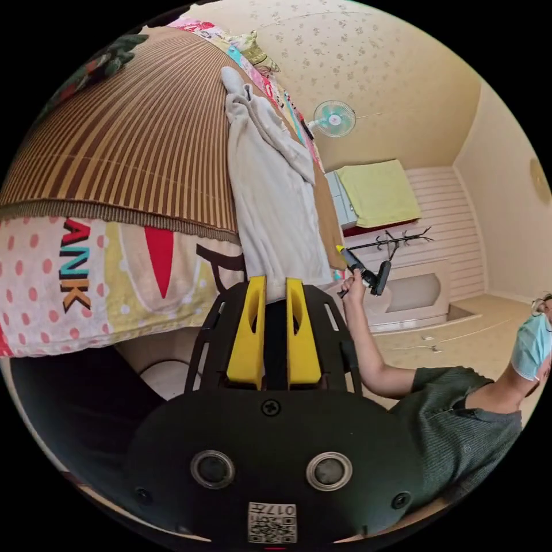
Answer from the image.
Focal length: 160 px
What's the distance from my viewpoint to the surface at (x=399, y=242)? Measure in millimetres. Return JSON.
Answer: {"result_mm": 1981}
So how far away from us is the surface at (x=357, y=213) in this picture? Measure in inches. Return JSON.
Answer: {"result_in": 77.4}
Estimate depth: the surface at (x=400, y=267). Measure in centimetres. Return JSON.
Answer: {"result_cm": 202.0}
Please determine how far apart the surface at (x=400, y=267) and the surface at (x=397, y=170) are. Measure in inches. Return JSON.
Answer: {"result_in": 59.0}
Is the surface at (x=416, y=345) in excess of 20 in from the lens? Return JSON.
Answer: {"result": true}
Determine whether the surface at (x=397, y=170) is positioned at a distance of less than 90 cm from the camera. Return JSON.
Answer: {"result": false}
